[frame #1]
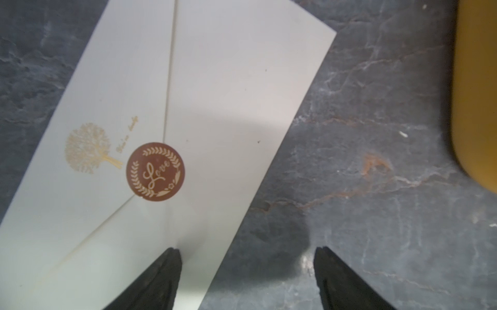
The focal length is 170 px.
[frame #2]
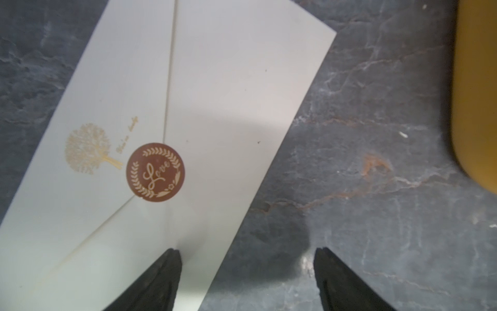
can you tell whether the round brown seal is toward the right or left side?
left
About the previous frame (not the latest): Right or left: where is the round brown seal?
left
